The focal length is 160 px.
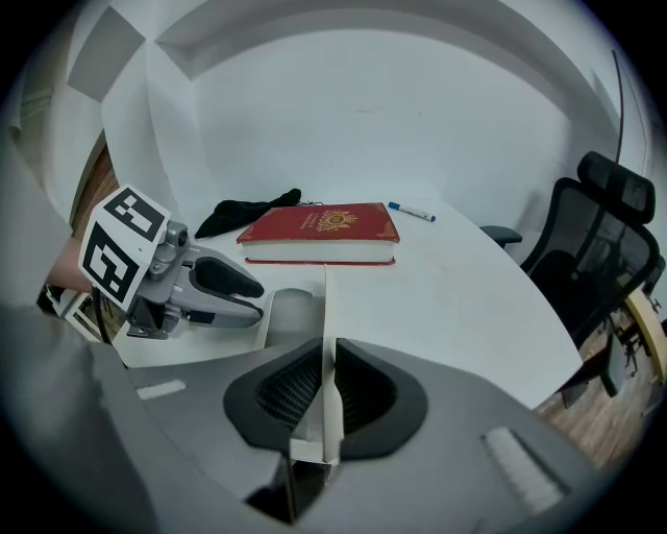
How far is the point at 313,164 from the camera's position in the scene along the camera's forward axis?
0.446 meters

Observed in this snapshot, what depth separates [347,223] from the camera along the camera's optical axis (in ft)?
0.871

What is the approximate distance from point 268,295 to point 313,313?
74mm

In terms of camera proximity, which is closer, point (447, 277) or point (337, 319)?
point (337, 319)

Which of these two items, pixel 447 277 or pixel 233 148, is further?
pixel 233 148

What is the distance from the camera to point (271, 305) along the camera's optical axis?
7.83 inches

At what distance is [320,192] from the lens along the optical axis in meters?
0.503

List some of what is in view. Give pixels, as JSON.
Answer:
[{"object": "glasses case lid", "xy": [325, 304]}]

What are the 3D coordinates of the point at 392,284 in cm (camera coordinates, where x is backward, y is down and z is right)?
(-21.2, 2.9, 8.4)

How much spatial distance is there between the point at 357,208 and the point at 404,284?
19.2cm

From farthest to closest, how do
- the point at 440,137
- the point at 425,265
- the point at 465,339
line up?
the point at 440,137 > the point at 425,265 > the point at 465,339

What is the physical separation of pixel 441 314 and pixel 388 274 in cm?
9.2

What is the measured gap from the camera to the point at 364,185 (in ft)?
1.577

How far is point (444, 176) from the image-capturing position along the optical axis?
0.428 metres

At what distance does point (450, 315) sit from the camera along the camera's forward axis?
16.1 centimetres

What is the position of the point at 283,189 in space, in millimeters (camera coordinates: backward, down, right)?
(-498, -255, -167)

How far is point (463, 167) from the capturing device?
39.4 cm

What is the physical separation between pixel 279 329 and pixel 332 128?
51.4 cm
